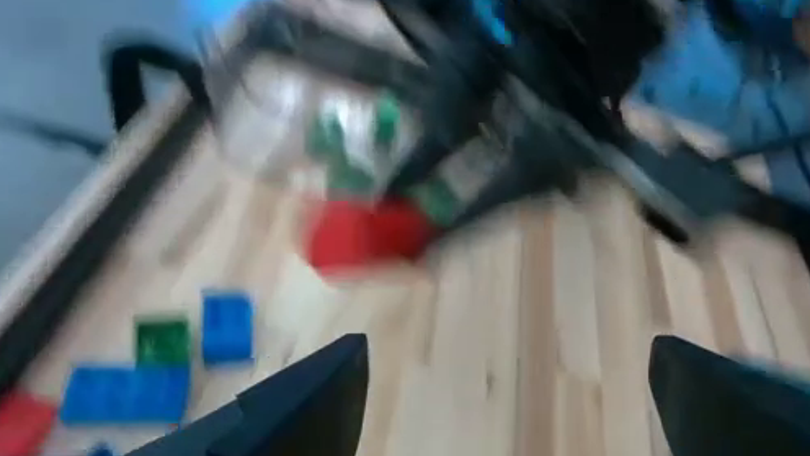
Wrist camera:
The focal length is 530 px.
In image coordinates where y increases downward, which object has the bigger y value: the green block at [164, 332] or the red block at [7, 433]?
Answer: The red block
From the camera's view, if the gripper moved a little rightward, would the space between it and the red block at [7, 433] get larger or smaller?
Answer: Larger
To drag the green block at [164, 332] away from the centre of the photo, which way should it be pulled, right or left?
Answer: Left
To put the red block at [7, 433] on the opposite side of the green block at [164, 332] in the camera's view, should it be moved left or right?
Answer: Right
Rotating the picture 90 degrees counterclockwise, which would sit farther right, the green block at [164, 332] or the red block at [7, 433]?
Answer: The red block
